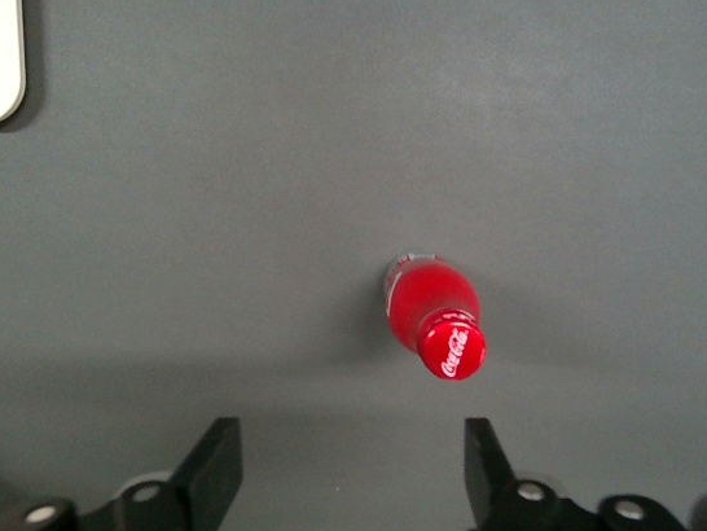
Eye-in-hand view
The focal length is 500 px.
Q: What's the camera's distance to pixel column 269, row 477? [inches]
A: 16.1 inches
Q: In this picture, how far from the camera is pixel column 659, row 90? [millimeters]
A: 366 millimeters
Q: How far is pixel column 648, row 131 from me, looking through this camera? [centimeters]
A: 36.9 centimeters
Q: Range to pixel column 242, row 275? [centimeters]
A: 39.0 centimeters
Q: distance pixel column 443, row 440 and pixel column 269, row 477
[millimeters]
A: 144 millimeters
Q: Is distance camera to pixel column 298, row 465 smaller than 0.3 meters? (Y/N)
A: N
